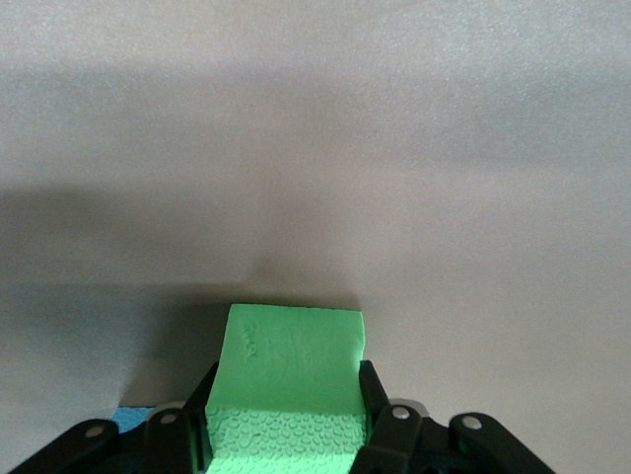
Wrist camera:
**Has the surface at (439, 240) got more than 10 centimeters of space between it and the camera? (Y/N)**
Y.

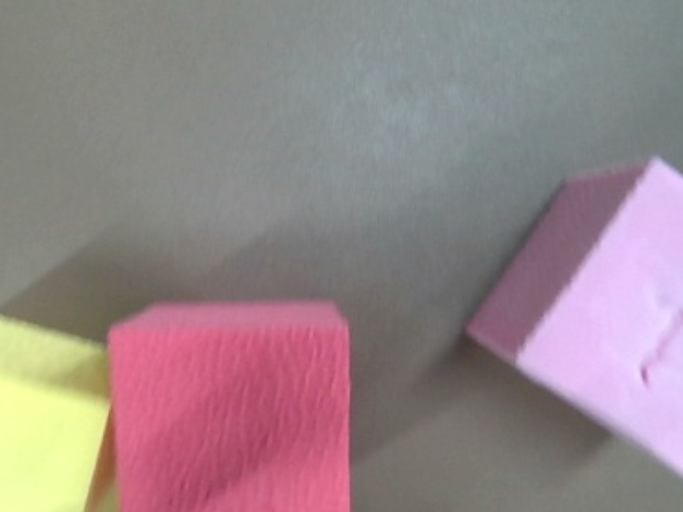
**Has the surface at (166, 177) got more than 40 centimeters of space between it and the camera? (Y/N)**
N.

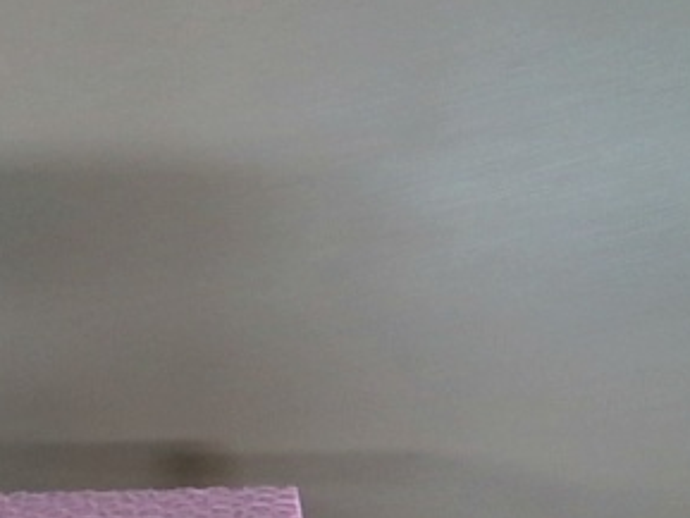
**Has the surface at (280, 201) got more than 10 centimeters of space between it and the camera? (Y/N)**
Y.

